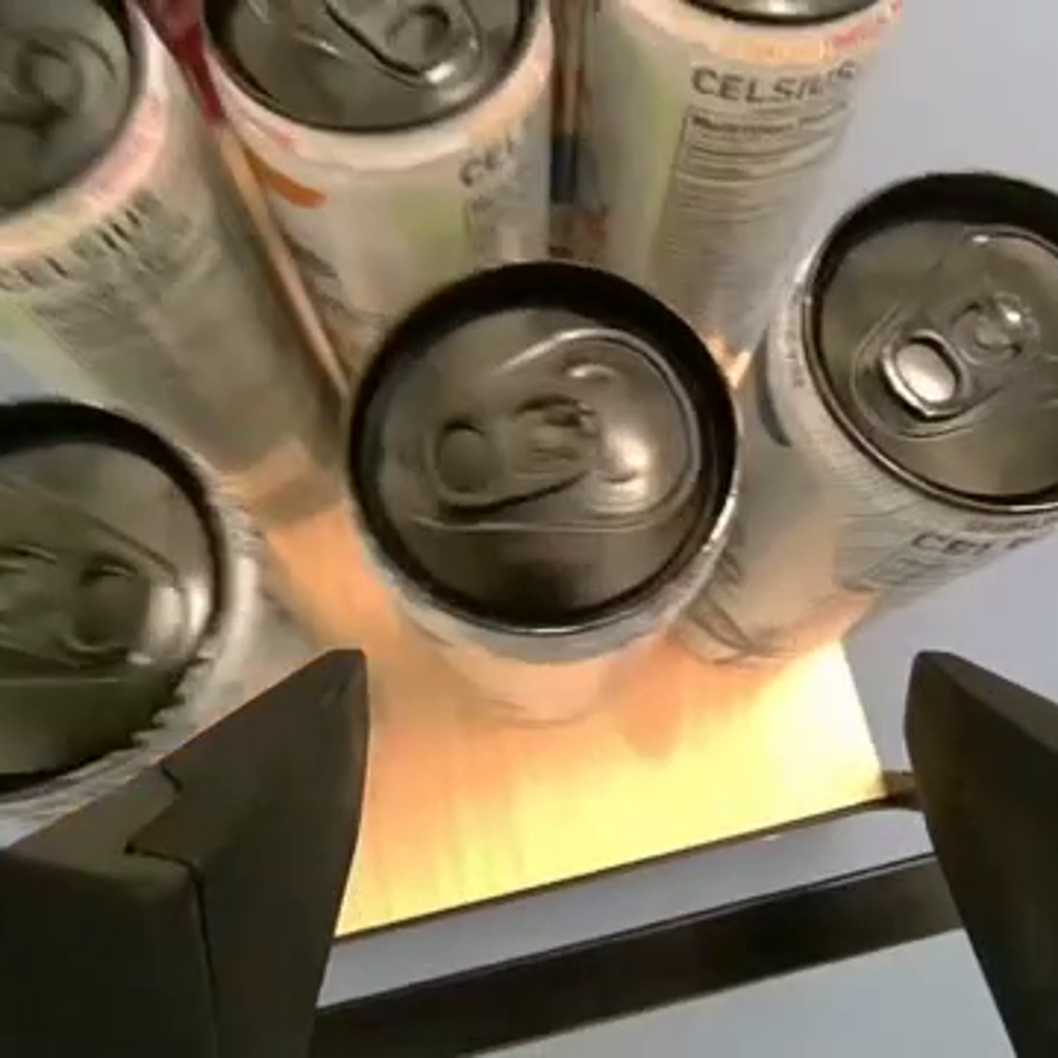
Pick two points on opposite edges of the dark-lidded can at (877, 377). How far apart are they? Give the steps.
True size ≈ 5.2 cm
Endpoints: (818, 251), (969, 570)
Size in the image = sqrt((969 - 818)^2 + (570 - 251)^2) = 353 px
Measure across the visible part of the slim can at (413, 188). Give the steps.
True size ≈ 5.1 cm
Endpoints: (265, 188), (548, 188)
Size in the image = 548 - 265 = 283 px
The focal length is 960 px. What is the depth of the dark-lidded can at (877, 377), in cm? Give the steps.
Distance = focal length * true size / size in the image = 960 * 5.2 / 353 = 14.1 cm
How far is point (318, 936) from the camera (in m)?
0.087
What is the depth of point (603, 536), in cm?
12.5
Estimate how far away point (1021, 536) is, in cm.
13.5
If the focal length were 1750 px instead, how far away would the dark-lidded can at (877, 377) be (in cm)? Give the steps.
Distance = focal length * true size / size in the image = 1750 * 5.2 / 353 = 25.8 cm
